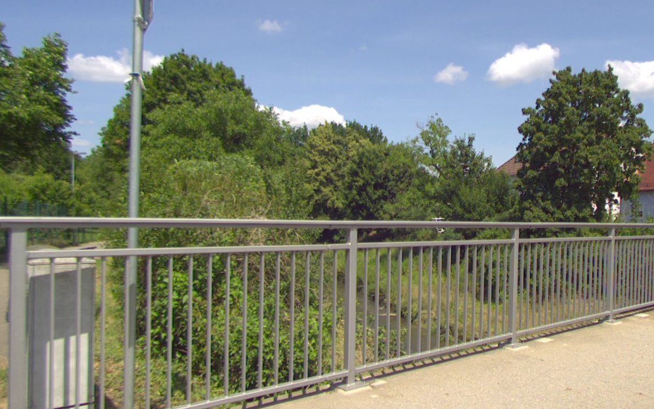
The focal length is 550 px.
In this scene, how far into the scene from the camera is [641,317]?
706 centimetres

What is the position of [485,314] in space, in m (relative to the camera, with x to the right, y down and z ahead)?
(8.07, 5.37, 27.00)

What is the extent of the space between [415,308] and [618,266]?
28.1m

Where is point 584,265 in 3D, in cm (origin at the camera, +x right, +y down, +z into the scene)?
(323, 73, 653)

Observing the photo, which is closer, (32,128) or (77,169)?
(32,128)

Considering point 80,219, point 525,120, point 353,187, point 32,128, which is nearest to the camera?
point 80,219

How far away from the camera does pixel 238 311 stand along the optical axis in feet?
21.0

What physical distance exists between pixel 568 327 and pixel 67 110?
23056 millimetres

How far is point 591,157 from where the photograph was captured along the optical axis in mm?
30072

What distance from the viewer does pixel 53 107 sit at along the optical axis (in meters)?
17.6

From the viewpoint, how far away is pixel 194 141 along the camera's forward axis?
3434cm

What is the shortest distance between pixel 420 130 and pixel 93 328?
45.1 m

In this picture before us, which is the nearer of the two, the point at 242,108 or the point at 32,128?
the point at 32,128

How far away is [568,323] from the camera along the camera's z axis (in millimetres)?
26035

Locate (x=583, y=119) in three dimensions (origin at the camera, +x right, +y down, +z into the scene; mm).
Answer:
(15728, -5045, 32261)

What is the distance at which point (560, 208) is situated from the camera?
32.0 m

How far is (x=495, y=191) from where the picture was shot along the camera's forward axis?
1639 inches

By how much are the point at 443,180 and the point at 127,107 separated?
33557mm

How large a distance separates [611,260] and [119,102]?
206ft

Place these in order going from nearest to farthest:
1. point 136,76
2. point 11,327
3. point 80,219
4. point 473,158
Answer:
point 80,219 < point 136,76 < point 11,327 < point 473,158

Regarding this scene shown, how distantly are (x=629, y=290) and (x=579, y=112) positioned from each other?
29284 mm

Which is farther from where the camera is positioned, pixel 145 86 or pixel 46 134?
pixel 46 134

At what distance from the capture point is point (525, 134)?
35396 mm
